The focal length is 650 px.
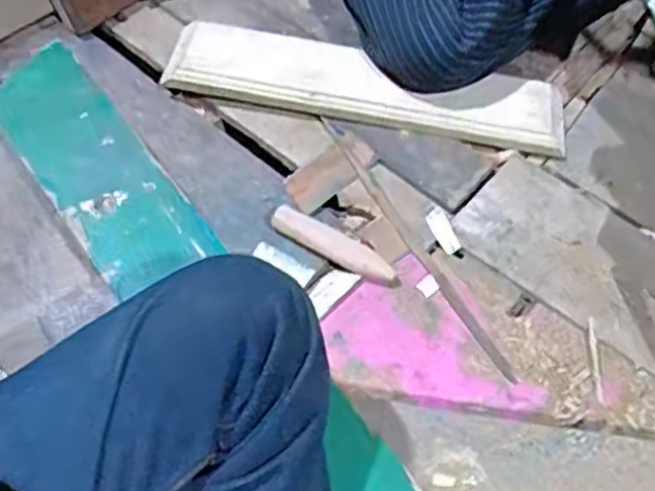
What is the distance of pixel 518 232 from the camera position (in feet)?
2.411

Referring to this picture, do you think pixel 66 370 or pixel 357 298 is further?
pixel 357 298

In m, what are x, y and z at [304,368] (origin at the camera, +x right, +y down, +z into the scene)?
(-0.014, 0.076, 0.401)

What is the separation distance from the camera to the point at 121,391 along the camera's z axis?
0.359 metres

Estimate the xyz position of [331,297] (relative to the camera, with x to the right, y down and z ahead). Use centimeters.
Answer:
(0.4, 5.6, 70.3)

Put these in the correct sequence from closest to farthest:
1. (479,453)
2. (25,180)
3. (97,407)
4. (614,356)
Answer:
(97,407)
(479,453)
(614,356)
(25,180)

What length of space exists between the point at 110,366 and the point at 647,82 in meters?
0.808

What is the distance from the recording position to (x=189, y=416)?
36.4cm

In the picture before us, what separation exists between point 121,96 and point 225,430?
1.874 ft

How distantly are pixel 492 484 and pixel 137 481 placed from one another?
30.5cm

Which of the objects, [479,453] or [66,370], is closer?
[66,370]

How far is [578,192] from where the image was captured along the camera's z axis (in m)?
0.783

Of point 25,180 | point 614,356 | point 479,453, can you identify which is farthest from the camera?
point 25,180

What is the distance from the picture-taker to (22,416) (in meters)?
0.363

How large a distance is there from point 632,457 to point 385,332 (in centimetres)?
25.3

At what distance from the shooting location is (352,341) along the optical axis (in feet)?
2.217

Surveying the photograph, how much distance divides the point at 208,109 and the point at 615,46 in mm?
573

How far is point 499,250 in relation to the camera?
28.35 inches

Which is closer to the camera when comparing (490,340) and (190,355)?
(190,355)

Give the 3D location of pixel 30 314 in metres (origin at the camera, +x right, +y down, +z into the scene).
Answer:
(-0.307, 0.072, 0.671)

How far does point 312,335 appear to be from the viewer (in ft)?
1.337

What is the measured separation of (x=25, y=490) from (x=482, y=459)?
1.159 feet

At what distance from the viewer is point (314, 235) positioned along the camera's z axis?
70.2cm
